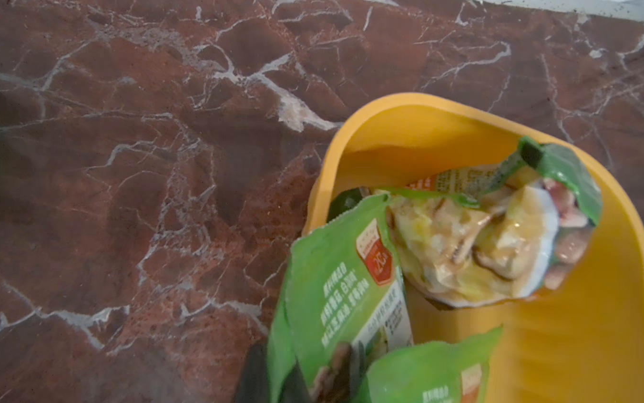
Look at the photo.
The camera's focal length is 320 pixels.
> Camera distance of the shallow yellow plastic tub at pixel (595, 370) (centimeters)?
18.1 cm
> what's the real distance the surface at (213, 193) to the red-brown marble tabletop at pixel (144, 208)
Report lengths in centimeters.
4.0 cm
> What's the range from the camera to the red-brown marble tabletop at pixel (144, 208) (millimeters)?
172 mm
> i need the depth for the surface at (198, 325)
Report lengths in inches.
6.8 in
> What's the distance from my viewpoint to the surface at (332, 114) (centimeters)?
21.8 cm
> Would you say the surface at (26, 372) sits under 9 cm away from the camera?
nope
